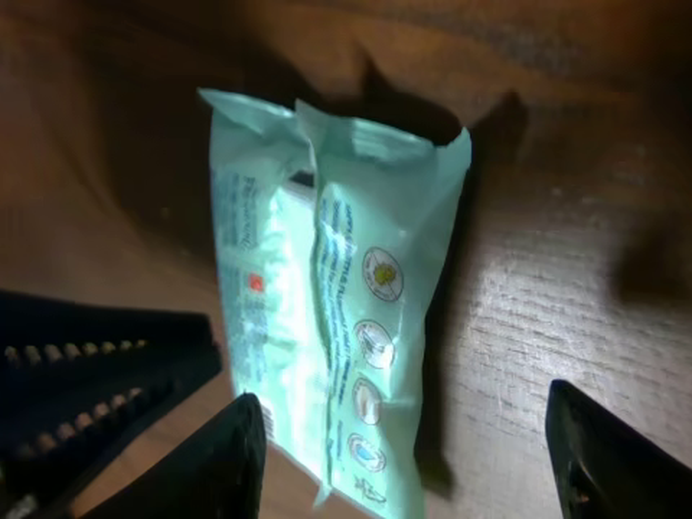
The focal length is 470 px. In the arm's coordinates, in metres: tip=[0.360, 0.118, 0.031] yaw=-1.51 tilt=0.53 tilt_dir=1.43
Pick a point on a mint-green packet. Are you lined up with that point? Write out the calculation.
Mint-green packet: at (338, 188)
Spot straight below the gripper: (471, 340)
Error right in the image: about -0.025 m
Error up in the image: about 0.044 m
Image right, in the arm's axes = (cos(yaw), sin(yaw)) = (cos(-1.51), sin(-1.51)) = (0.061, -0.998)
Image up, in the arm's axes = (-sin(yaw), cos(yaw)) = (0.998, 0.061)
Move = error right * image right + error up * image up = -0.025 * (0.061, -0.998) + 0.044 * (0.998, 0.061) = (0.042, 0.028) m
Target = tip + move = (0.360, 0.118) + (0.042, 0.028) = (0.402, 0.146) m
Length of the move = sqrt(0.042^2 + 0.028^2) = 0.050 m
Lined up (within 0.02 m)? 0.050 >= 0.02, so no
